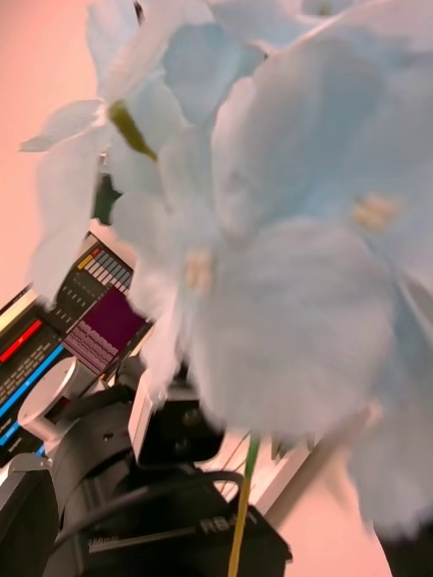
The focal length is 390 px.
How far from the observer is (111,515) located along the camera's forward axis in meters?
0.178

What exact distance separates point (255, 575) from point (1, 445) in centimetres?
181.8

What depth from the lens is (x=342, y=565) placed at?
39.7cm

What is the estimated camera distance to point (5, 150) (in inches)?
83.82

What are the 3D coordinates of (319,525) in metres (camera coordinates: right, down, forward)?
(0.119, 0.275, 0.453)

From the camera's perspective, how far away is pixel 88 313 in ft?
6.659

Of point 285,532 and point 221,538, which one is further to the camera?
point 285,532

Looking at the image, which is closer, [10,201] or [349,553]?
[349,553]

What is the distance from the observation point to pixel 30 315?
1.926 meters

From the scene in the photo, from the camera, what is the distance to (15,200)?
2.150 m

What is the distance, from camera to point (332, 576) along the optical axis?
39.7 cm

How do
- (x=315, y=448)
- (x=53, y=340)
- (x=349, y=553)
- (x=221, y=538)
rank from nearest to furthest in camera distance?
1. (x=221, y=538)
2. (x=349, y=553)
3. (x=315, y=448)
4. (x=53, y=340)

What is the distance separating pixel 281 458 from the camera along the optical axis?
53.3cm

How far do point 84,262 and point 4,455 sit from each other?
40.20 inches

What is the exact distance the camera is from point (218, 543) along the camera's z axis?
0.585 ft

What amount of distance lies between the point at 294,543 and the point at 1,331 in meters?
1.775

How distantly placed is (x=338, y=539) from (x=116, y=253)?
6.698 feet

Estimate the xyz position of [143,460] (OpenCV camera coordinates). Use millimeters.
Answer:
(-35, 83, 186)

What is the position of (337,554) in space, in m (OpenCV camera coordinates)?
(0.127, 0.279, 0.410)

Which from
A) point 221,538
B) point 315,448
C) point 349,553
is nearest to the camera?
point 221,538

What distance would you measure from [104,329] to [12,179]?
3.272 feet

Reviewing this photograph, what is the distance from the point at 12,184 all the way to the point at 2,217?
192 millimetres

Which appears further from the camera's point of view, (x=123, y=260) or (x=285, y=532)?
(x=123, y=260)
